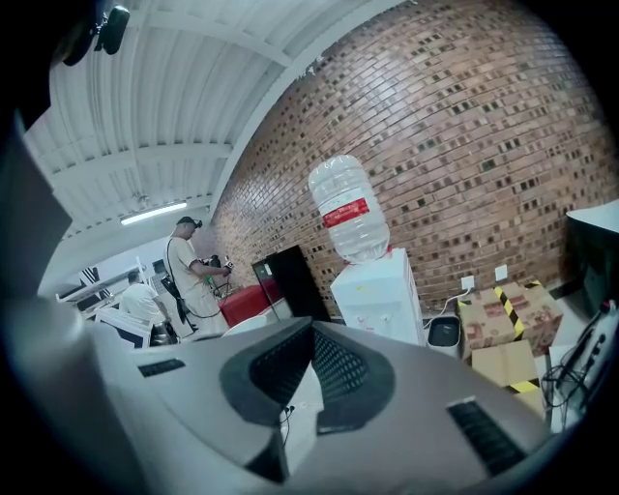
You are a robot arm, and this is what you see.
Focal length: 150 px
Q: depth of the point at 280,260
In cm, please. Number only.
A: 124.8
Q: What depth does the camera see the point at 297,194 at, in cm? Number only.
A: 126.9
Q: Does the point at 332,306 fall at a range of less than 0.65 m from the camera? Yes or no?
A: no
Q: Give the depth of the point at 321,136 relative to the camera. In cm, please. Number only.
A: 94.2
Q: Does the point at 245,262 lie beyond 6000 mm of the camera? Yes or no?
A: no
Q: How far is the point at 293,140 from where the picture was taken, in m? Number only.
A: 1.092
